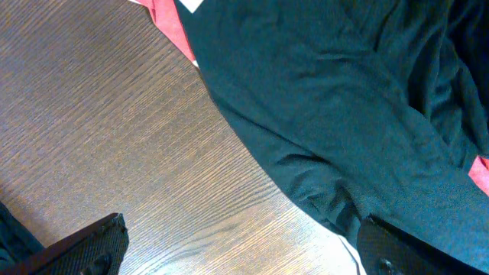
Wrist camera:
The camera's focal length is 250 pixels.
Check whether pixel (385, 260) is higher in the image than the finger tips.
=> No.
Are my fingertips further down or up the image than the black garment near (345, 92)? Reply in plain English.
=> In the image, the fingertips appear further down.
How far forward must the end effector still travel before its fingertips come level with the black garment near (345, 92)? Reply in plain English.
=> The forward distance from the fingertips along the tool axis to the black garment near (345, 92) is 17.1 centimetres.
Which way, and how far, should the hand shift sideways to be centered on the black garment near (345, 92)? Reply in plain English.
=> The left-right offset of the black garment near (345, 92) with respect to the end effector is 10.2 centimetres right.
